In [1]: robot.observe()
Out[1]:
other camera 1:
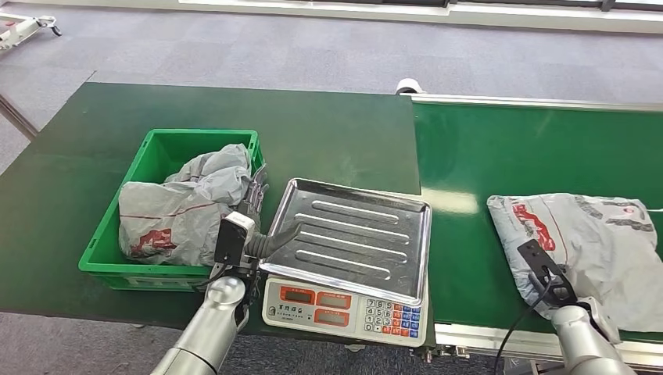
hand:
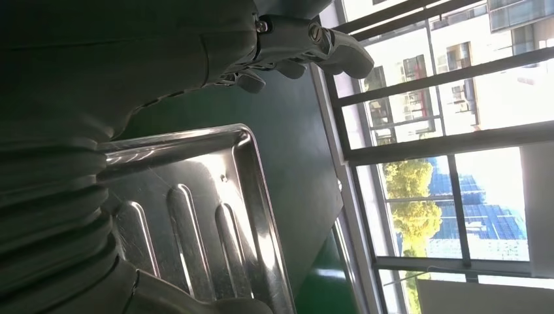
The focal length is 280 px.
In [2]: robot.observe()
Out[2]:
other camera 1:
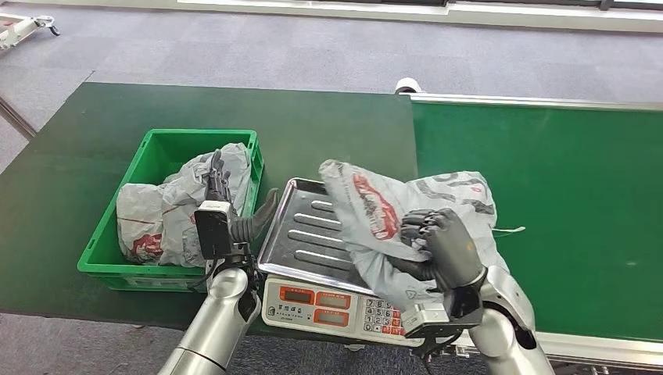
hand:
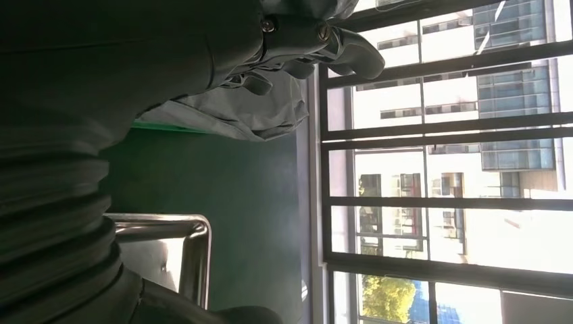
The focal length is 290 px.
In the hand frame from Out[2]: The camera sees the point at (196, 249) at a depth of 29 centimeters.
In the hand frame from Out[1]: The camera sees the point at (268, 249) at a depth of 30 centimeters.
